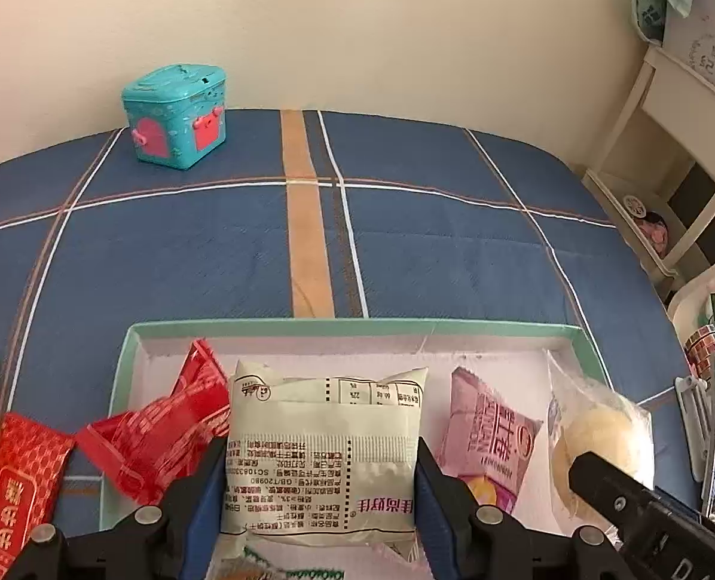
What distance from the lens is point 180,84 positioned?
0.812ft

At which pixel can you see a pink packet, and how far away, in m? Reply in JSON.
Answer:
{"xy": [490, 443], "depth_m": 0.151}

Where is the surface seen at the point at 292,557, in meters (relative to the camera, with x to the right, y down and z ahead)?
(-0.027, 0.122, 0.134)

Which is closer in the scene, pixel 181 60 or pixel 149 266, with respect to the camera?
pixel 149 266

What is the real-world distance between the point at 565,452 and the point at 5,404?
1.037 feet

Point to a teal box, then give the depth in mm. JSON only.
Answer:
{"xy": [173, 114], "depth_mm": 253}

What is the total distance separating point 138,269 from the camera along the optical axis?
8.62 inches

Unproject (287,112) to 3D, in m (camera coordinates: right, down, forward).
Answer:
(-0.076, -0.214, 0.395)

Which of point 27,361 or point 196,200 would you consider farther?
point 196,200

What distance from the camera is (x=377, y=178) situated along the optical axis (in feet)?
1.072

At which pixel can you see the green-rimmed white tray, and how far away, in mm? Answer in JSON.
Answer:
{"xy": [353, 328], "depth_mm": 197}

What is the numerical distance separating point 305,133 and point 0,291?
326 mm

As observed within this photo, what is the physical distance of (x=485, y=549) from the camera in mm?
60

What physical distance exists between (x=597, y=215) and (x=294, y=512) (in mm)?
506

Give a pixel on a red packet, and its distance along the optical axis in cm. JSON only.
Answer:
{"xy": [161, 437], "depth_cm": 11.5}

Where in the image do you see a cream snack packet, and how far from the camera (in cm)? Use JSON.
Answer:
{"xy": [323, 449], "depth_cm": 9.1}

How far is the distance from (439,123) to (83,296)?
1.471ft

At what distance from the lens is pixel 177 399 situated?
0.127 metres

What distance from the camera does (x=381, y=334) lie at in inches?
8.01

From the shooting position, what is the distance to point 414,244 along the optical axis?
0.919 feet

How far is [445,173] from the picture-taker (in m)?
0.363

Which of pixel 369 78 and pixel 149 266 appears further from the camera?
pixel 369 78
